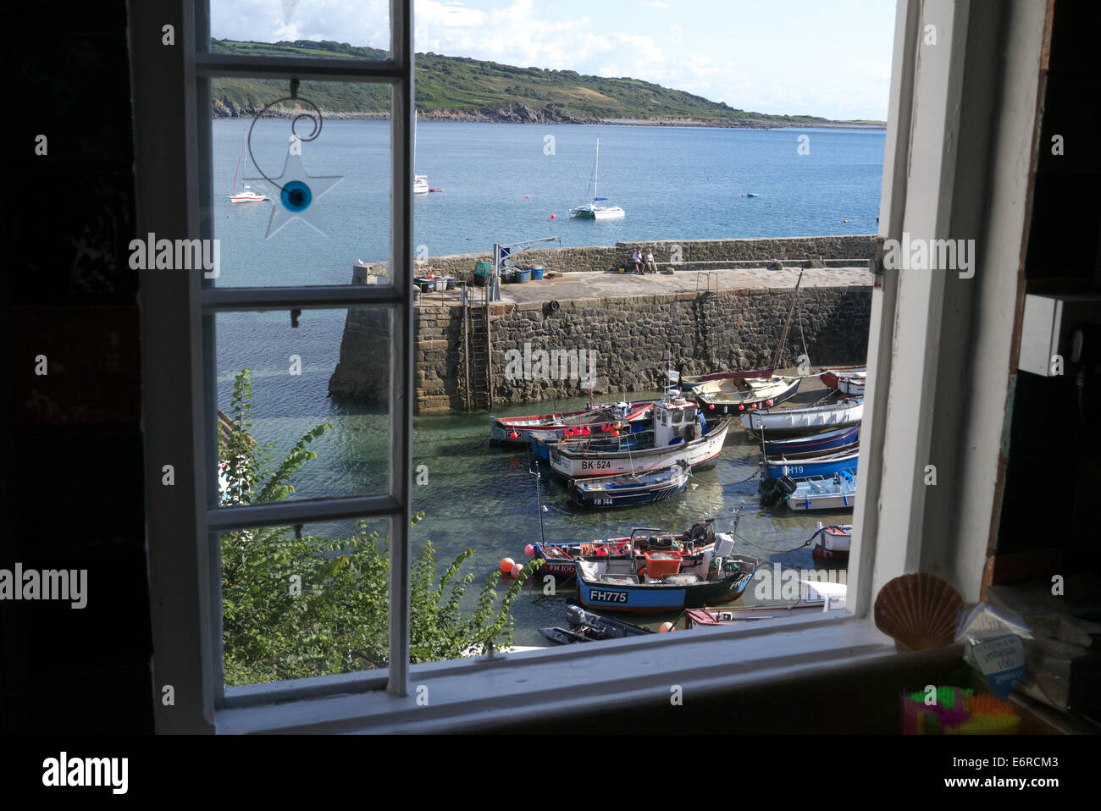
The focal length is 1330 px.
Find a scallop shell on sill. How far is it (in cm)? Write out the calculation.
Pixel: (918, 611)
Endpoints: (876, 606), (954, 615)
Span in pixels = sqrt((954 - 876)^2 + (615 - 606)^2) = 79 px
Physical span ≈ 11.5 cm
Distance = focal length * physical span / span in pixels = 1330 * 11.5 / 79 = 193.6 cm
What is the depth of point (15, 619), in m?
1.823
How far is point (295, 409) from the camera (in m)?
1.865
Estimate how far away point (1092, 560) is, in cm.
192.1
